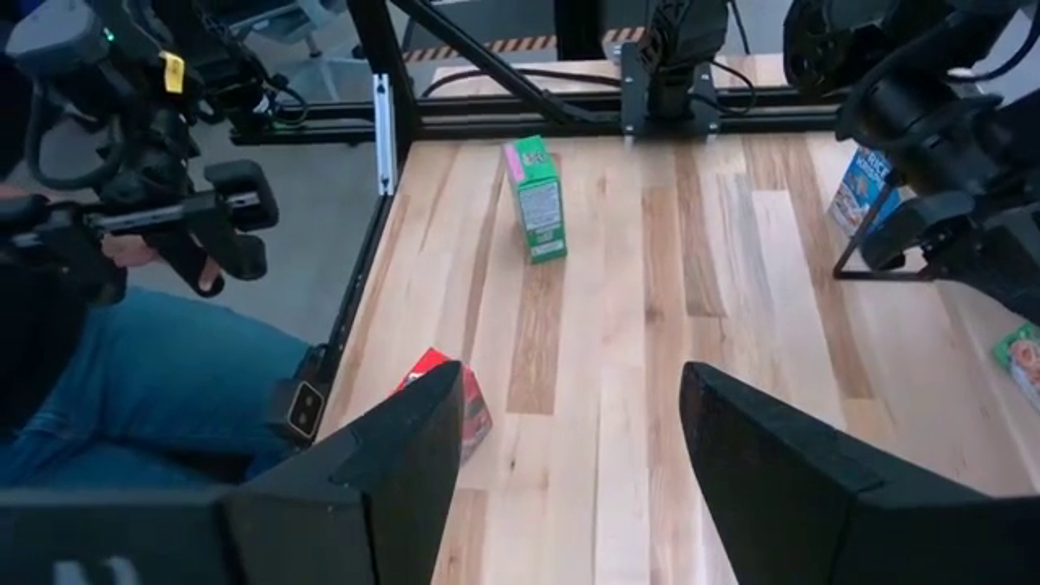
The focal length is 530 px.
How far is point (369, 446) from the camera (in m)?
0.07
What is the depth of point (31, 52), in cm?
31.5
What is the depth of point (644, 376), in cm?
51.6
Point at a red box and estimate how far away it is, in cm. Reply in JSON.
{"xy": [475, 428], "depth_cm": 46.6}
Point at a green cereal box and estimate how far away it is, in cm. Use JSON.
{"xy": [532, 173], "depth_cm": 52.7}
